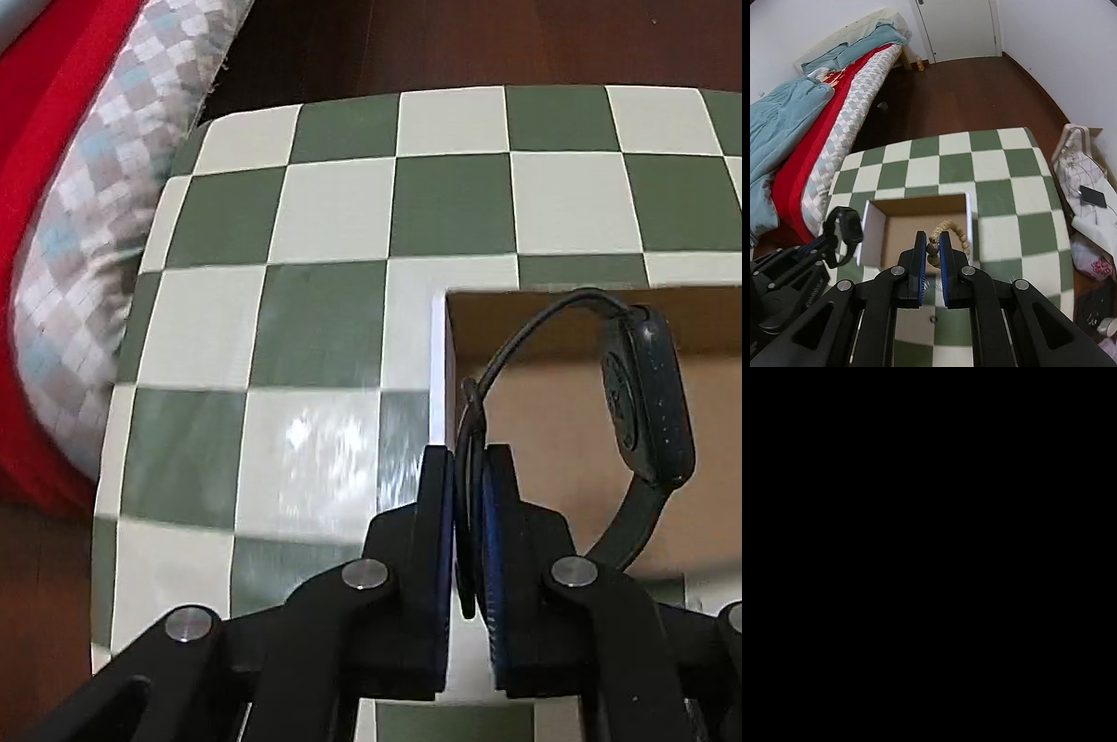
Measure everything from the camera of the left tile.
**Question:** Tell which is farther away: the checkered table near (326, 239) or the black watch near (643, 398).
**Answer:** The checkered table.

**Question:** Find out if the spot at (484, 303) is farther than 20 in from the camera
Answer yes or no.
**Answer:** no

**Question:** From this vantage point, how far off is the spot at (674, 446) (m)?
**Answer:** Looks like 0.099 m.

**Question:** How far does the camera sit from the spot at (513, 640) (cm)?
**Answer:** The spot at (513, 640) sits about 7.1 cm away.

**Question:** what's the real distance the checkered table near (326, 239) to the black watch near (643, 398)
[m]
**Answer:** Approximately 0.271 m.

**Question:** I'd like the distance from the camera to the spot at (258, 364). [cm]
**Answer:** It's 32.2 cm away.

